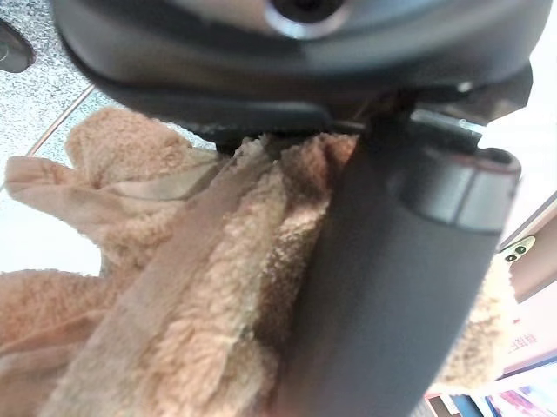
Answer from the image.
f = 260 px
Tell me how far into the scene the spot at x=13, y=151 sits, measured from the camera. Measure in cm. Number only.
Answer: 51.6
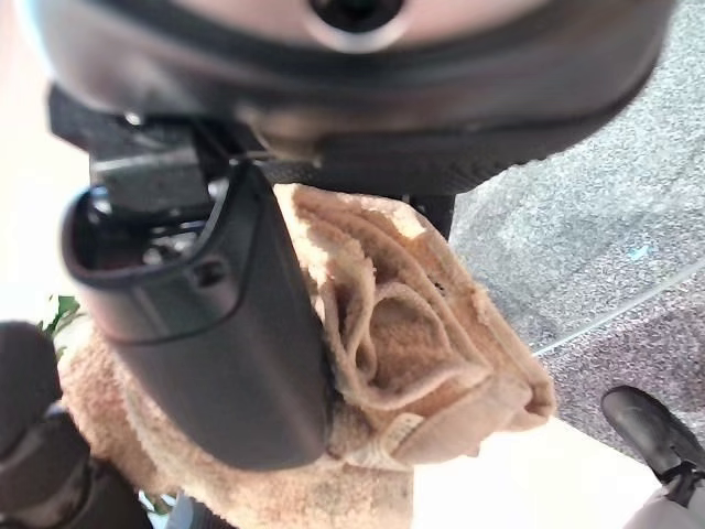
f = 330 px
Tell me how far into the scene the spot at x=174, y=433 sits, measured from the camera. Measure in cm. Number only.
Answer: 9.9
